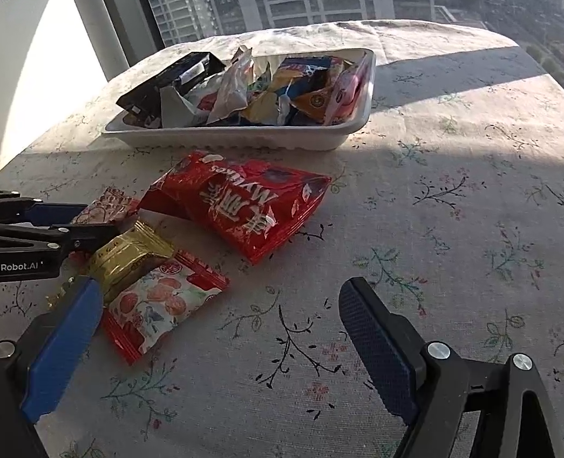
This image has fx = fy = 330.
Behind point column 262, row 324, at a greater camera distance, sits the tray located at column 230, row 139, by 10.8 cm.
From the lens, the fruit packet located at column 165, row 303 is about 16.1 cm away.
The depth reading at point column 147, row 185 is 27.3 cm.
